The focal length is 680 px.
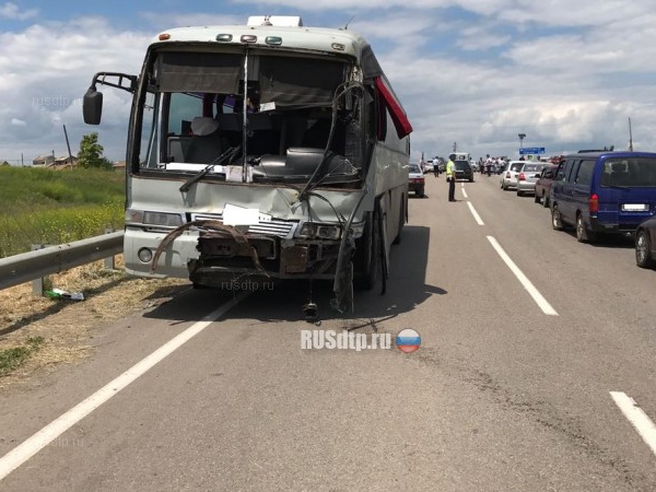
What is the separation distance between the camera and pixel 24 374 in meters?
5.78

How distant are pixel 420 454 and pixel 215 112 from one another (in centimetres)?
514

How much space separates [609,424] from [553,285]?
19.0 feet

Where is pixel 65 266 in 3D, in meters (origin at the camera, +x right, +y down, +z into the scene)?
(-3.35, 0.26, 8.72)

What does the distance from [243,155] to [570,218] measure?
37.7 feet

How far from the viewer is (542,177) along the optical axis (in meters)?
28.3

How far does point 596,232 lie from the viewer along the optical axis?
15.3m

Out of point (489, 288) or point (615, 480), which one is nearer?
point (615, 480)

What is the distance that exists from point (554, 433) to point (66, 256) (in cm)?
652

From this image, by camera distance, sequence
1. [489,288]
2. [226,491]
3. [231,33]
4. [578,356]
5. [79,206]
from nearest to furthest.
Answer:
[226,491]
[578,356]
[231,33]
[489,288]
[79,206]

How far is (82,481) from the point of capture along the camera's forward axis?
3.78m

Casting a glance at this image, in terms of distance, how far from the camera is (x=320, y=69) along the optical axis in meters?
7.64

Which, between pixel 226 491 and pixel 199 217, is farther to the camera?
pixel 199 217

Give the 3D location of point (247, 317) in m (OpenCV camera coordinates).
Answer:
(-0.93, 0.83, 7.90)

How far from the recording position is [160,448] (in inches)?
166

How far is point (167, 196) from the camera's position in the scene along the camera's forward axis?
7585mm

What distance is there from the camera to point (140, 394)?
17.2 ft

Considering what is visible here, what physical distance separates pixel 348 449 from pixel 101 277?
23.2ft

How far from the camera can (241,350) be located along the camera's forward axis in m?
6.50

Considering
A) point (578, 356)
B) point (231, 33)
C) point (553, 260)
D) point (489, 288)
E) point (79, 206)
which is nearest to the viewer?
point (578, 356)

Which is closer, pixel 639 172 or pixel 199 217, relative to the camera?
pixel 199 217

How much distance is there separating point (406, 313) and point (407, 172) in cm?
819

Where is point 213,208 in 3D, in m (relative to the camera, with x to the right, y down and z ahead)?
(-1.25, -0.41, 7.48)
